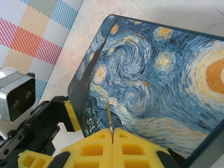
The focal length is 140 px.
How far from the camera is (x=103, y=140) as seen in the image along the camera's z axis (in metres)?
0.075

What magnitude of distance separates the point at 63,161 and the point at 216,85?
0.084 m

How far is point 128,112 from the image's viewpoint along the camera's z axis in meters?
0.111

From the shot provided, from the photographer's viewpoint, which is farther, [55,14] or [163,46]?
[55,14]

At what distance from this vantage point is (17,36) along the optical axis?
0.526m

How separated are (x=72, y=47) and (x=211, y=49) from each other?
44.7 cm

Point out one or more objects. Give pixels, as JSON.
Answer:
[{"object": "key", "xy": [109, 115]}]

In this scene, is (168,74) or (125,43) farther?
(125,43)

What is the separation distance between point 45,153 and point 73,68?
268mm

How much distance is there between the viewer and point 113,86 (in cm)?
13.4

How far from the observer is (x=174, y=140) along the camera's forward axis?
7.9cm

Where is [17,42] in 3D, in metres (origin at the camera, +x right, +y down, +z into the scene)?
(-0.362, -0.166, 0.533)

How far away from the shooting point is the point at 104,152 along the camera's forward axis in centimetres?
6.4

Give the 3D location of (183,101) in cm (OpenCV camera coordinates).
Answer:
(4.4, 1.0, 8.2)

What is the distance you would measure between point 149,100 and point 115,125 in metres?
0.037

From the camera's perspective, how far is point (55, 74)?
1.724ft

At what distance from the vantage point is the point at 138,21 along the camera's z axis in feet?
0.434

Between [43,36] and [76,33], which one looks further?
[43,36]
